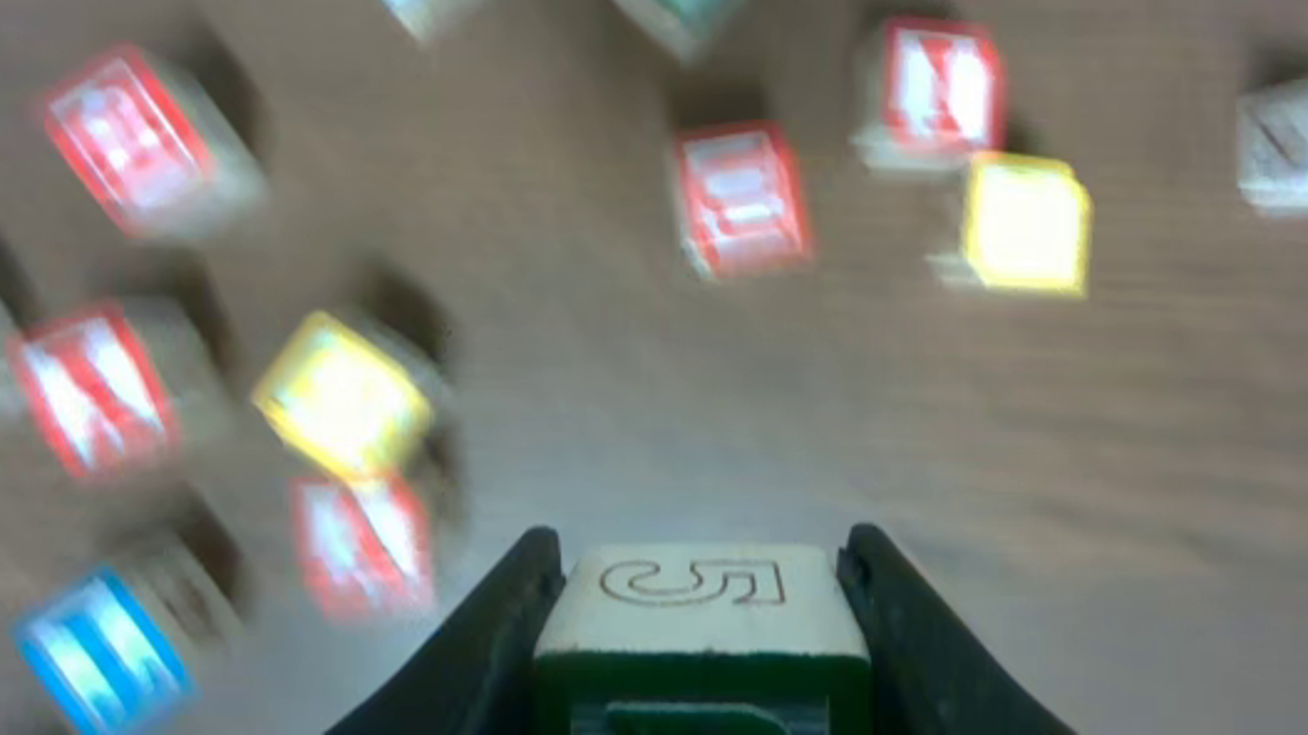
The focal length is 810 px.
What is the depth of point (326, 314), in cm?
23.7
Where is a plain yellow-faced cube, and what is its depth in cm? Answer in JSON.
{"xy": [341, 398], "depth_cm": 20.7}
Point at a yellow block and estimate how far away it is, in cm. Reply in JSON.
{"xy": [1031, 212], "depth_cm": 22.1}
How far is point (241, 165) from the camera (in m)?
0.223
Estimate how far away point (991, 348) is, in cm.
25.2
